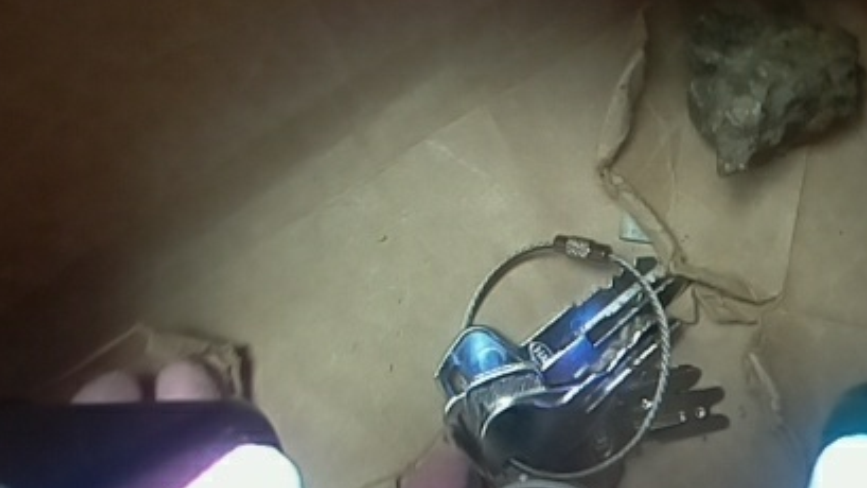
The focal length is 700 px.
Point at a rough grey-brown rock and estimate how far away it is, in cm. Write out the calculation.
Pixel: (774, 81)
Edge pixels: (687, 105), (848, 32)
Apparent size = √((848 - 687)² + (105 - 32)²) = 177 px
Actual size ≈ 3.4 cm
Distance = focal length · actual size / apparent size = 700 · 3.4 / 177 = 13.4 cm
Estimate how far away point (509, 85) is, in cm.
16.5
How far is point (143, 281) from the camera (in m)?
0.159
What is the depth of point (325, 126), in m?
0.161
